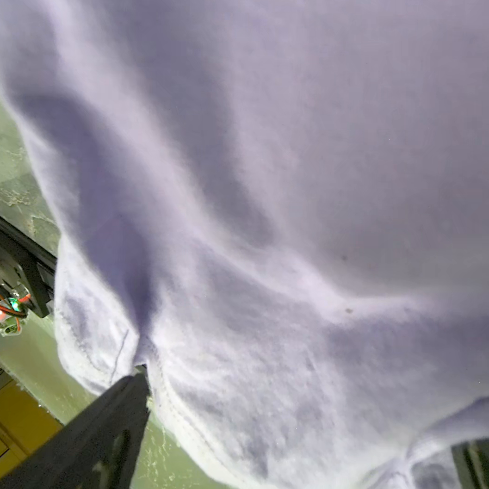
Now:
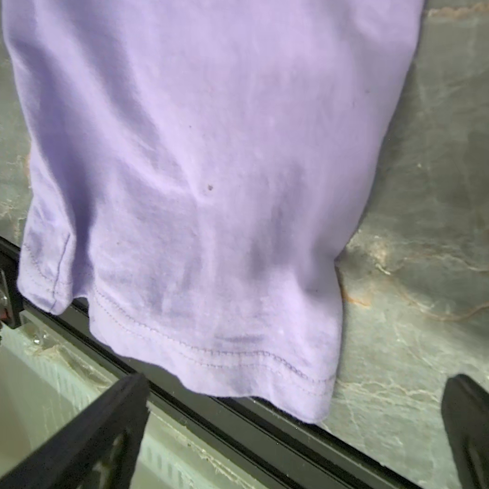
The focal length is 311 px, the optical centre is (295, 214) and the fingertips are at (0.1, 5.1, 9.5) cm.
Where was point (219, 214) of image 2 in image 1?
[357, 348]
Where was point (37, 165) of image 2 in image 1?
[76, 257]
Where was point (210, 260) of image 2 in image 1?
[334, 419]
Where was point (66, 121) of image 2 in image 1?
[118, 198]
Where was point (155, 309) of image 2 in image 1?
[257, 465]
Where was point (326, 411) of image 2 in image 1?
out of view
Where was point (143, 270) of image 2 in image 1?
[239, 402]
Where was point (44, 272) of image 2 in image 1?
[96, 362]
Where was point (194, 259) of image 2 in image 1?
[310, 407]
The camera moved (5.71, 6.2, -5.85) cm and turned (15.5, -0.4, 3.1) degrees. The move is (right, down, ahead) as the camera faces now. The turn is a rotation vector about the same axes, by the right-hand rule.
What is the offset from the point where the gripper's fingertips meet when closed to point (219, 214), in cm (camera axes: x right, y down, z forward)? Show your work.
In image 1: (357, 348)
Lens distortion: small
With the camera's turn undone = (357, 348) rotated by (-15.5, 0.4, -3.1) degrees = (381, 460)
Parallax in y = 460 − 214 = 246 px
Pixels from centre = 460 − 214 = 246 px
Depth = (focal length × move down − pixels from centre × move ahead) / parallax = (311 × 6.2 − 246 × (-5.85)) / 246 = (1928.2 − (-1439.1)) / 246 = 3367.3 / 246 = 13.7 cm
Right of the camera = (x − centre x) × depth / focal length = (219 − 295) × 13.7 / 311 = -3.3 cm
Down from the camera = (y − centre y) × depth / focal length = (214 − 214) × 13.7 / 311 = 0.0 cm
Offset = (right, down, depth) − fingertips = (-3.3, 0.0, 13.7) − (0.1, 5.1, 9.5) = (-3.4, -5.1, 4.2) cm
If I closed now, would that point be between the fingertips? no
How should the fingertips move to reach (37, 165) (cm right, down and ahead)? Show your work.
In image 1: (76, 257)
Lens distortion: small
With the camera's turn undone = (76, 257) rotated by (-15.5, 0.4, -3.1) degrees = (66, 361)
Parallax in y = 361 − 165 = 196 px
Pixels from centre = 361 − 214 = 147 px
Depth = (focal length × move down − pixels from centre × move ahead) / parallax = (311 × 6.2 − 147 × (-5.85)) / 196 = (1928.2 − (-859.95)) / 196 = 2788.15 / 196 = 14.2 cm
Right of the camera = (x − centre x) × depth / focal length = (37 − 295) × 14.2 / 311 = -11.8 cm
Down from the camera = (y − centre y) × depth / focal length = (165 − 214) × 14.2 / 311 = -2.2 cm
Offset = (right, down, depth) − fingertips = (-11.8, -2.2, 14.2) − (0.1, 5.1, 9.5) = (-11.9, -7.3, 4.7) cm
If I closed now, would that point be between the fingertips? no
